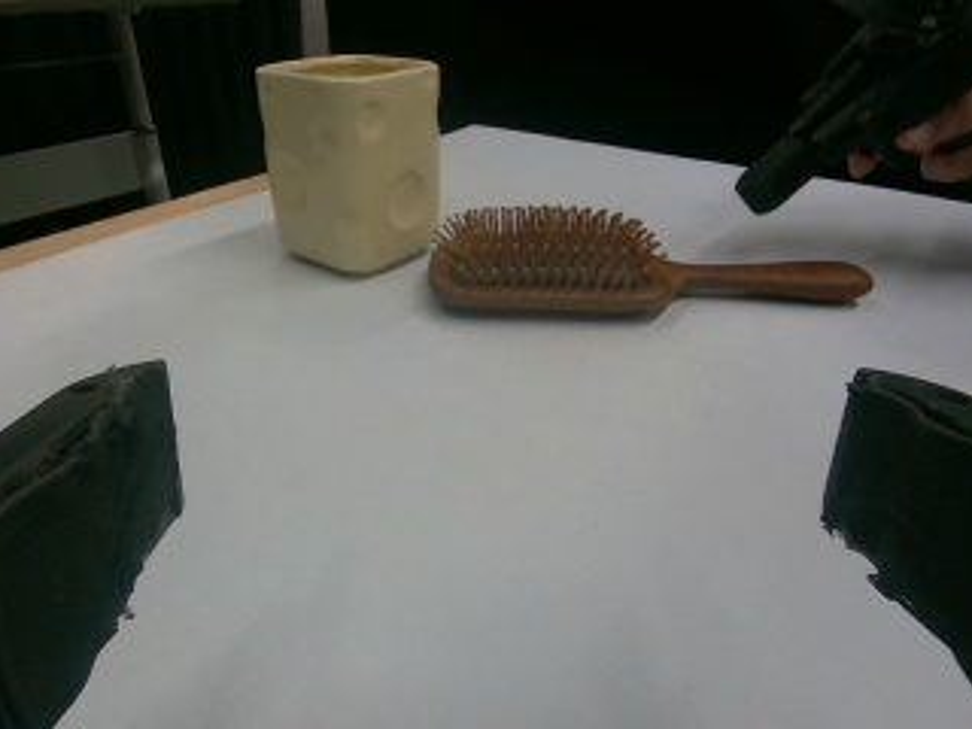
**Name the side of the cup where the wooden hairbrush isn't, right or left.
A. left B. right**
A

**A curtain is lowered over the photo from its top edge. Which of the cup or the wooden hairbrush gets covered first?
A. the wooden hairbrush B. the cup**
B

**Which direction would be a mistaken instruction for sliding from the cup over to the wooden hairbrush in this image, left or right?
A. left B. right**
A

